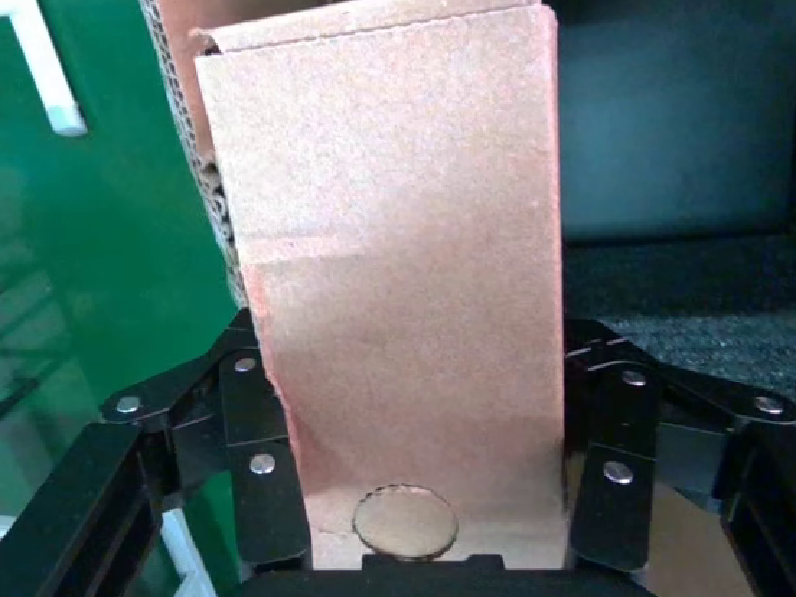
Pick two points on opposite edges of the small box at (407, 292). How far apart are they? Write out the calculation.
Actual span ~ 5.6 cm
Edge pixels: (253, 322), (561, 264)
Apparent span = sqrt((561 - 253)**2 + (322 - 264)**2) = 313 px
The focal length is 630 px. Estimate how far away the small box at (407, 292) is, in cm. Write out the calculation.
Distance = focal length * actual span / apparent span = 630 * 5.6 / 313 = 11.3 cm
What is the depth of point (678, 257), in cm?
36.8
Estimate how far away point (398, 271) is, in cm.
10.9
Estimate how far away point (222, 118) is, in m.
0.104
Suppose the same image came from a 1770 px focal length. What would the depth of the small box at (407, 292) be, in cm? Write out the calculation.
Distance = focal length * actual span / apparent span = 1770 * 5.6 / 313 = 31.7 cm
